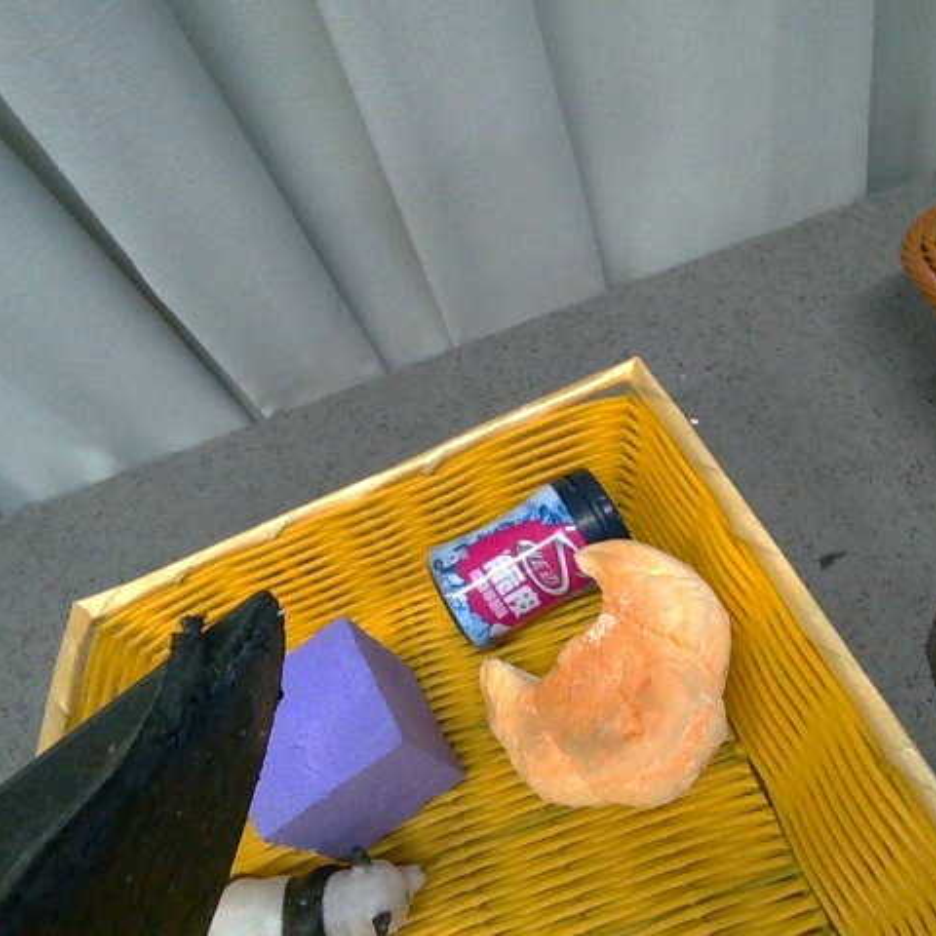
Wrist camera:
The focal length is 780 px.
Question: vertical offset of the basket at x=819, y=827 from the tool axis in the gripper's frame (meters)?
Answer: Go 0.153 meters down.

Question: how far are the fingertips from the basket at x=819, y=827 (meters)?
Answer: 0.192 meters in a straight line.

